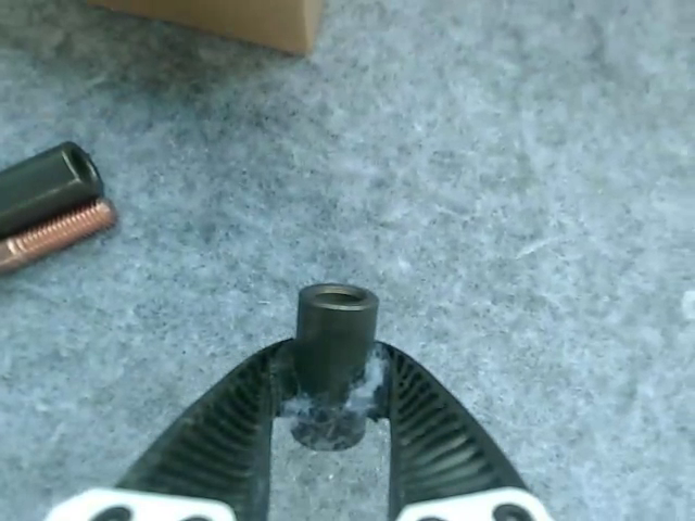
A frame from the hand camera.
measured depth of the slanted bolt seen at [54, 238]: 147mm
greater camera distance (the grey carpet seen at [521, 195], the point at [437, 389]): the grey carpet seen at [521, 195]
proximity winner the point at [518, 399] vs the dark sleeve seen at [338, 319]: the dark sleeve seen at [338, 319]
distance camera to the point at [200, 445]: 87mm
